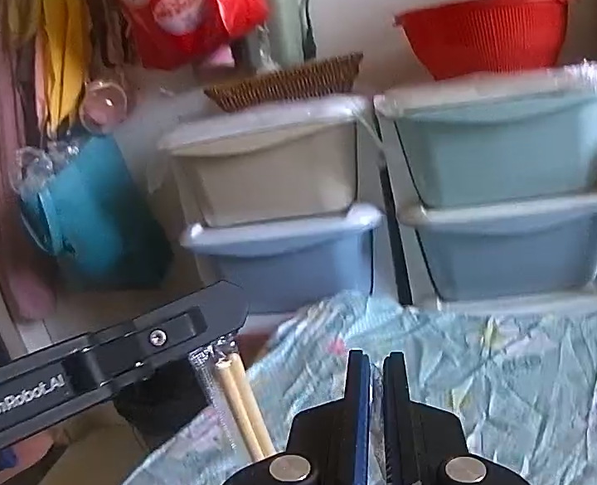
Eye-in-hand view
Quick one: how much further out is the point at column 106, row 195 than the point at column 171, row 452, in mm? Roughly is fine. 541mm
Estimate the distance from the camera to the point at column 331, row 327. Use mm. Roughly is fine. 667mm
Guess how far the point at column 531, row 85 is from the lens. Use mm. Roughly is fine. 574mm
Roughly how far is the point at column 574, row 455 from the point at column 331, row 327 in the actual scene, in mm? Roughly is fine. 364mm
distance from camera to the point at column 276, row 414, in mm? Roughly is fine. 540mm
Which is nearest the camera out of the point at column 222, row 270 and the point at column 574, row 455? the point at column 574, row 455
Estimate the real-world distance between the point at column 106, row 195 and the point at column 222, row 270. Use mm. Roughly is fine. 385mm
